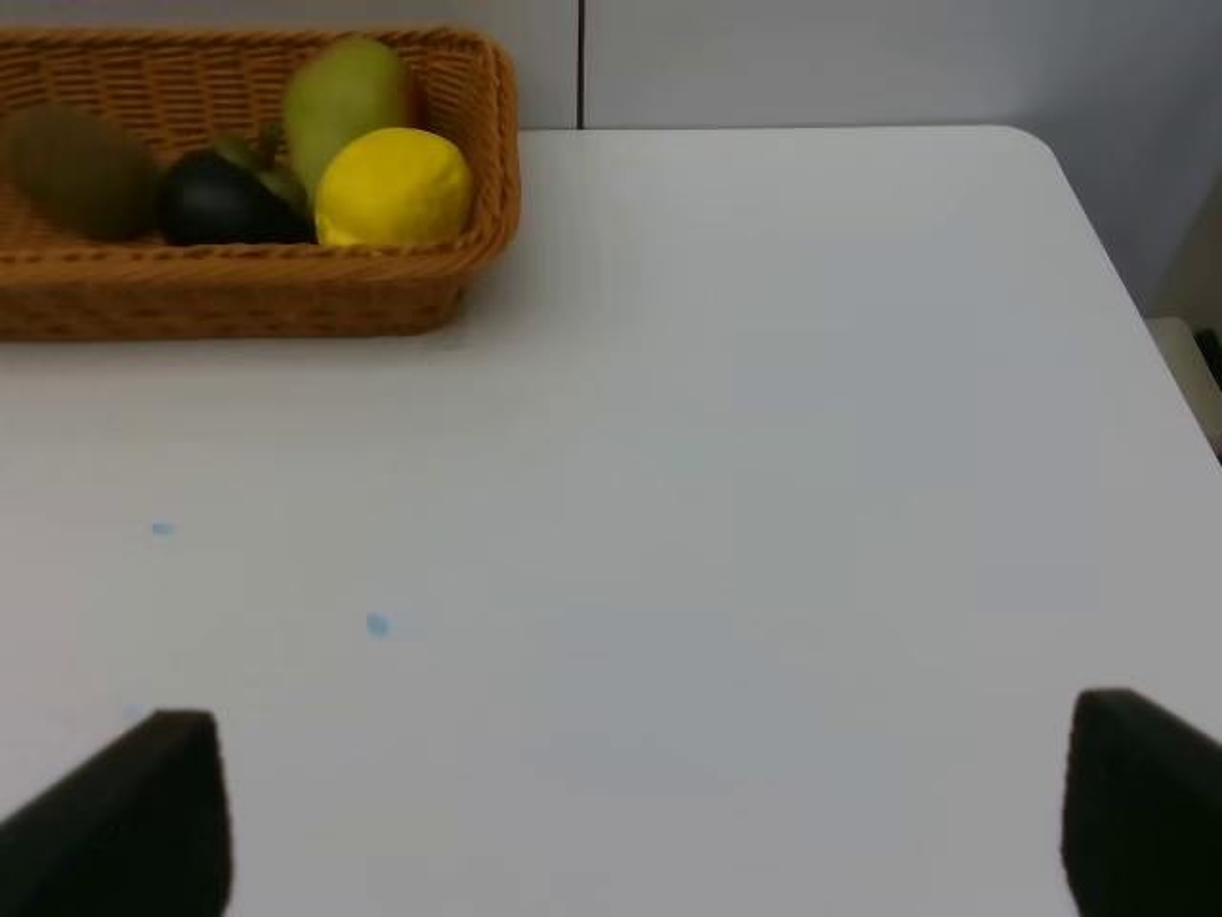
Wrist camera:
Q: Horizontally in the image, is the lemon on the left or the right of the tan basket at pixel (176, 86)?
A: right
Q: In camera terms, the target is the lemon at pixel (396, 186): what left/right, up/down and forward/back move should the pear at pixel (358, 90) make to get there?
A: 2.5 cm to the right / 5.4 cm down / 3.9 cm back
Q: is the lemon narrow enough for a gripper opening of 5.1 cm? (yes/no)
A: no
